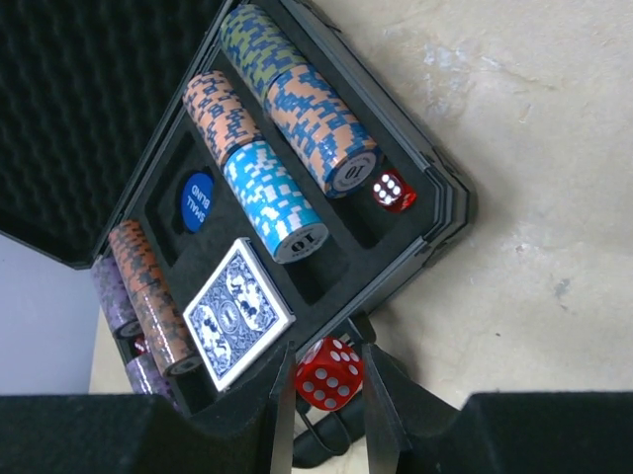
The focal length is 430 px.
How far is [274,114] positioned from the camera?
24.7 cm

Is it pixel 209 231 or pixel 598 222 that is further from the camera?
pixel 209 231

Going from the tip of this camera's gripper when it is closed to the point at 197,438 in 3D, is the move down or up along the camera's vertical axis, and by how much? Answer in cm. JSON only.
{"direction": "up", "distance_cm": 2.2}

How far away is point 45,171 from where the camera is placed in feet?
1.32

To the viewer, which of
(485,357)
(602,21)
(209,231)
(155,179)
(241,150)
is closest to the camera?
(602,21)

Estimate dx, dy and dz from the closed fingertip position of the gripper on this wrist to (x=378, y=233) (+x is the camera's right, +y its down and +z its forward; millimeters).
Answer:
(30, -40, 93)

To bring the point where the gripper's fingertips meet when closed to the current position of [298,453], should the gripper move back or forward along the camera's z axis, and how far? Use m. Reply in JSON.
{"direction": "back", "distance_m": 0.065}

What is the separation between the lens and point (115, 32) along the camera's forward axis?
327 mm

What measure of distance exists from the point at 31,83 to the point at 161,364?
24.9 centimetres

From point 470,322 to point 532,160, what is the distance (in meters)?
0.10

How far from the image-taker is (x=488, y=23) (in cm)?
23.4

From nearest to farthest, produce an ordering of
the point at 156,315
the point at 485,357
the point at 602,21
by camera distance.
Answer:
the point at 602,21 < the point at 485,357 < the point at 156,315

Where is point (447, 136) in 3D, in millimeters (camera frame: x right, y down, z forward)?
(77, -59, 250)

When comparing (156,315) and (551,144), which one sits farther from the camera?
(156,315)

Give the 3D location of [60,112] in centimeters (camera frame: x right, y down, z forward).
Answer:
(-21.4, -10.5, 36.8)

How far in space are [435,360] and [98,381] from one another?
48.3 cm

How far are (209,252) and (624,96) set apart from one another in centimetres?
26.2

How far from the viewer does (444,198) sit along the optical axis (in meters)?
0.20

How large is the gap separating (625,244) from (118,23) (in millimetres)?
357

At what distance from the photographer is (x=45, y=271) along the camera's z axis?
52.2cm

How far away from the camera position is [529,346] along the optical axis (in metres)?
0.22

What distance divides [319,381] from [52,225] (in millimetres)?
396

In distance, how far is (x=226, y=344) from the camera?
29.2 cm

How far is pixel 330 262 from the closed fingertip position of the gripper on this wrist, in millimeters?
119

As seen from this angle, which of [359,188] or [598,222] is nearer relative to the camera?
[598,222]

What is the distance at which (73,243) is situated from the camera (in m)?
0.44

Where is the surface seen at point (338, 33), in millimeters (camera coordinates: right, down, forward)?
(15, -135, 285)
